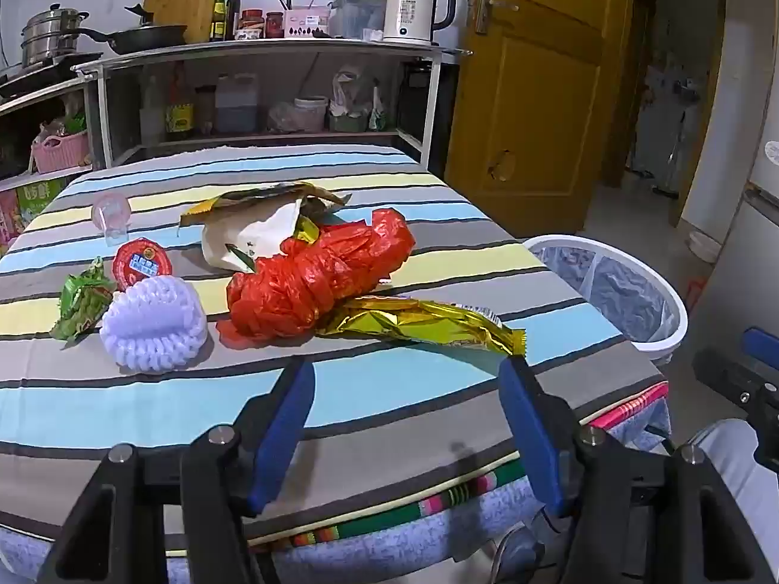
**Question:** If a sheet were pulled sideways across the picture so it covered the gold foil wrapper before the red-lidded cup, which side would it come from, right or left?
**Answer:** right

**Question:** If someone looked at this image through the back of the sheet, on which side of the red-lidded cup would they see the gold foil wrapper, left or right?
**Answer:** left

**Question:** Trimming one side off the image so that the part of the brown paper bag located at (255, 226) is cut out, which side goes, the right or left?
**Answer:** left

